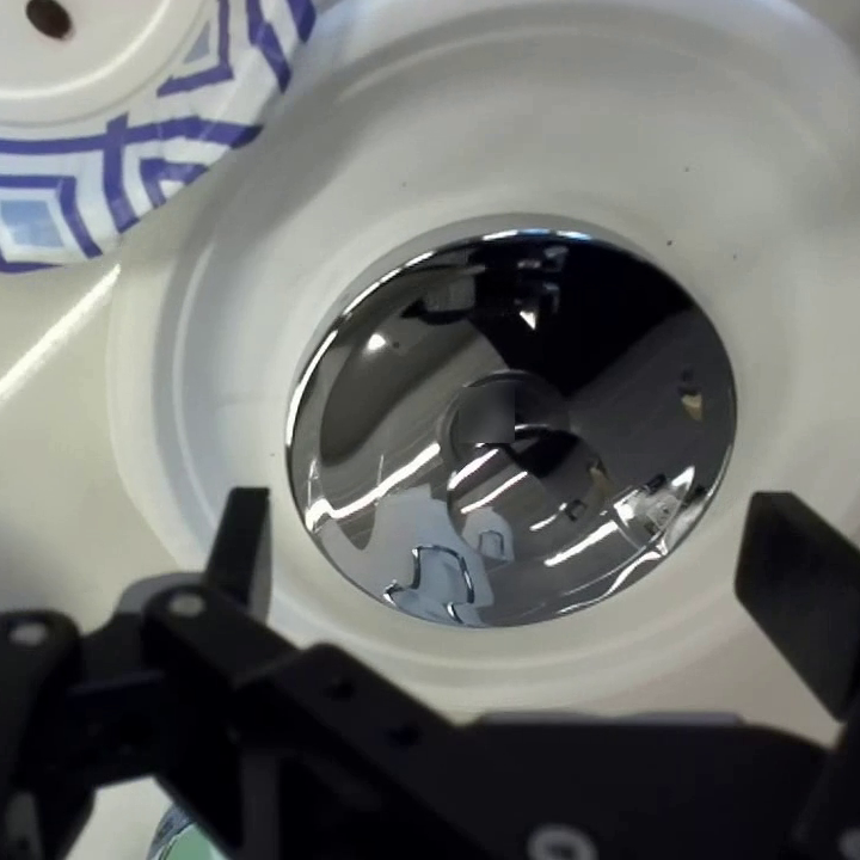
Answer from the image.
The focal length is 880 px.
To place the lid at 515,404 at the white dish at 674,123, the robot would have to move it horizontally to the right in the image.
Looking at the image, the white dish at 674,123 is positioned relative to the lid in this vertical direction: up.
